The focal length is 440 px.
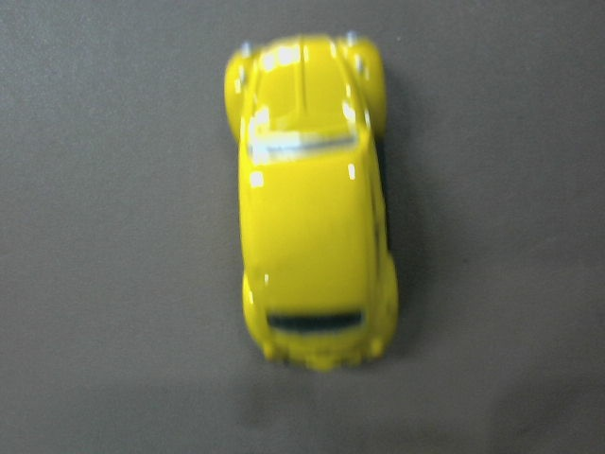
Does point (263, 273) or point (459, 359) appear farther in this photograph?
point (459, 359)

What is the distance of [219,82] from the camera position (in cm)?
14.9

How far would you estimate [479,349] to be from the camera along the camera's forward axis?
144mm

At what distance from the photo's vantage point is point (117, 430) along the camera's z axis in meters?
0.16

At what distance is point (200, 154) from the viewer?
15.1 cm

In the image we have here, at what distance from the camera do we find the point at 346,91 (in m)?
0.12

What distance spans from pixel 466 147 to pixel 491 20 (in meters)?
0.04

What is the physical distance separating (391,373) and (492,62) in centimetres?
10.6

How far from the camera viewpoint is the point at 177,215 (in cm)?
15.3

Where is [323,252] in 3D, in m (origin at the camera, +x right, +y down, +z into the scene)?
(0.005, 0.006, 0.111)

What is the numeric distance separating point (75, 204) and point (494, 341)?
0.15 m

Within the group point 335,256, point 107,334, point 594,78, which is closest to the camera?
point 335,256

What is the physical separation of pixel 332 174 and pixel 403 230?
45mm

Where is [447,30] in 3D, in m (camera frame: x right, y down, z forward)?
(0.046, -0.064, 0.140)

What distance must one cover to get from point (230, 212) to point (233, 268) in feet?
0.06

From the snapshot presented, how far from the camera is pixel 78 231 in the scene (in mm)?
157

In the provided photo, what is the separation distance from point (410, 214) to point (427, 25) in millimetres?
61

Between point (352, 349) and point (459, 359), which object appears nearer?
point (352, 349)

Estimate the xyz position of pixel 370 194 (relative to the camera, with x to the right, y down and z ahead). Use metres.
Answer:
(0.017, -0.009, 0.112)

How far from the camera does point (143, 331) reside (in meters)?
0.16

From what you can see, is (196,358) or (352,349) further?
(196,358)

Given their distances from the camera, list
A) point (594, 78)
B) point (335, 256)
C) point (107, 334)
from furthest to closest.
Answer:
point (107, 334), point (594, 78), point (335, 256)

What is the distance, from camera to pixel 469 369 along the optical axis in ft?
0.47
